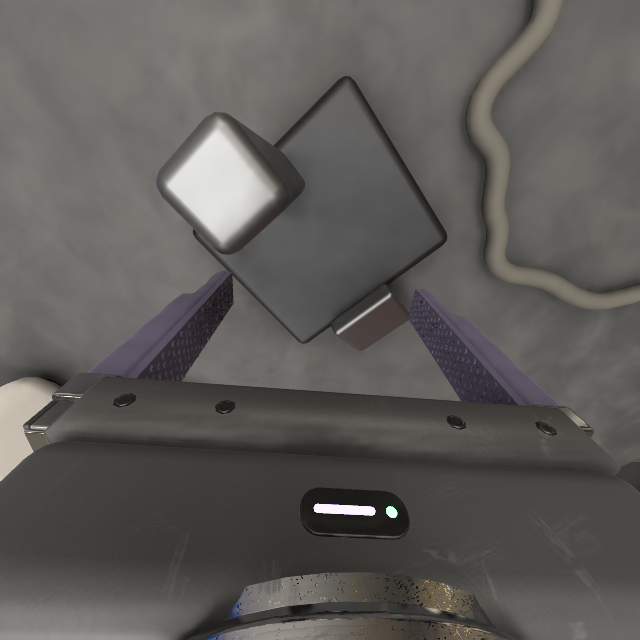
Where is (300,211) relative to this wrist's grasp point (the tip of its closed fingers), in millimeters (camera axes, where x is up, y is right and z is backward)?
(65, -17, -10)

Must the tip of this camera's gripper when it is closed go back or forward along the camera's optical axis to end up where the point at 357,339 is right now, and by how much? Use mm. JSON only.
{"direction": "forward", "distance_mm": 52}

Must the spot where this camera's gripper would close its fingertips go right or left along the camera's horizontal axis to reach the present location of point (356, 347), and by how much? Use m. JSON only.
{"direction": "right", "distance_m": 0.032}

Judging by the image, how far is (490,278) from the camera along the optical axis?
262 mm

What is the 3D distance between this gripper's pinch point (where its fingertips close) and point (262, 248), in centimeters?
6.7

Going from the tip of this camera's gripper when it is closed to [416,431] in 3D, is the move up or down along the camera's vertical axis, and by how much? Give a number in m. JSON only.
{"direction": "down", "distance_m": 0.044}

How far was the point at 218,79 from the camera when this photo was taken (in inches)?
7.73

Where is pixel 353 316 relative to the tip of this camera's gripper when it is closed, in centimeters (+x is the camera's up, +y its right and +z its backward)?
(-1.4, 2.5, -3.3)

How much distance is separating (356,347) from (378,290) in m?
0.062

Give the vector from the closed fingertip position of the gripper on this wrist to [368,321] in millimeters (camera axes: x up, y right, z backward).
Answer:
(-19, 39, -37)

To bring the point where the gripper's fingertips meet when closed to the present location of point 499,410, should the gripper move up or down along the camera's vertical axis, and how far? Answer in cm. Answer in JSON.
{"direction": "down", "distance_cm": 4.2}

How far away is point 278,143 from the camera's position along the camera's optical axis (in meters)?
0.200

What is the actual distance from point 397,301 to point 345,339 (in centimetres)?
5.5

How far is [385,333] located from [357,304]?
4.6 cm

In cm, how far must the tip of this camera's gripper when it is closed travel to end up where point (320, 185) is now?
8.1

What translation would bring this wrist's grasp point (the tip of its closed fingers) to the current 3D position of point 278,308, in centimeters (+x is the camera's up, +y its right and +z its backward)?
(-0.7, -3.9, -4.6)

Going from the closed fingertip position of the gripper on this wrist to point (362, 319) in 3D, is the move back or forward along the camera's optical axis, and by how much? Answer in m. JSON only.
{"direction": "forward", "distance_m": 0.032}

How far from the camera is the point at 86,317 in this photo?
0.904ft

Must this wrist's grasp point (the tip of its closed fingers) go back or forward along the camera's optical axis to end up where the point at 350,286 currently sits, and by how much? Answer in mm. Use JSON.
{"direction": "forward", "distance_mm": 37}

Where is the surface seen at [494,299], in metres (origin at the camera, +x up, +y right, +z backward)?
(0.019, 0.165, -0.271)
